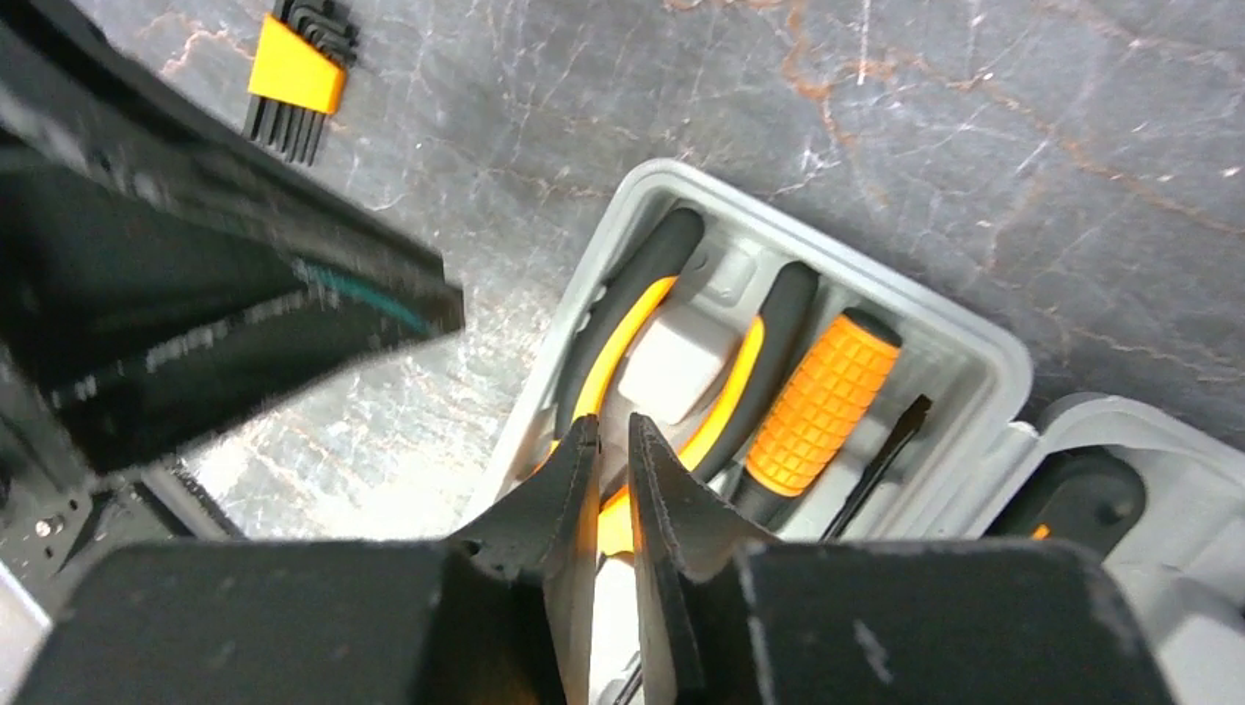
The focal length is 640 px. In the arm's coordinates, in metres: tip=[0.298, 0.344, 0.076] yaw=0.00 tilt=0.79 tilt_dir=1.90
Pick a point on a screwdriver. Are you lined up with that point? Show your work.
Screwdriver: at (836, 381)
Spot straight below the gripper: (661, 390)
Error right in the picture: about 0.050 m
Error up in the picture: about 0.006 m
Picture right, in the arm's axes = (cos(yaw), sin(yaw)) = (cos(0.00), sin(0.00)) = (1.000, 0.000)
Picture up, in the arm's axes = (-sin(yaw), cos(yaw)) = (0.000, 1.000)
Move = error right * picture right + error up * picture up = 0.050 * (1.000, 0.000) + 0.006 * (0.000, 1.000) = (0.050, 0.006) m
Goal = tip + move = (0.298, 0.344) + (0.050, 0.006) = (0.348, 0.350) m
Length of the move = sqrt(0.050^2 + 0.006^2) = 0.050 m
Lined up (within 0.02 m)? 0.050 >= 0.02, so no
